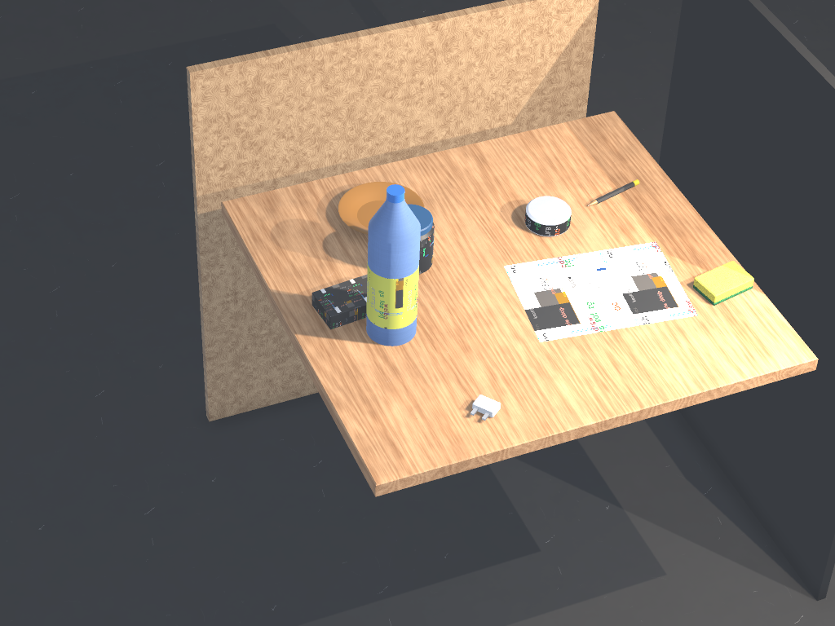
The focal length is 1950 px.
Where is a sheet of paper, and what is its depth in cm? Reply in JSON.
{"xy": [599, 291], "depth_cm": 351.2}
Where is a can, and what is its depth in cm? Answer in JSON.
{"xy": [548, 216], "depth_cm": 361.1}
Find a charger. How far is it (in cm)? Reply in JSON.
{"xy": [485, 407], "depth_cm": 326.1}
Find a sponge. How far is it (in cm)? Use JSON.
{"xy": [723, 283], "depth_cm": 350.2}
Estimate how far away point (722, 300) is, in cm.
349.7
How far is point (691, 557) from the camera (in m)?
3.979
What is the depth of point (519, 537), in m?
4.003
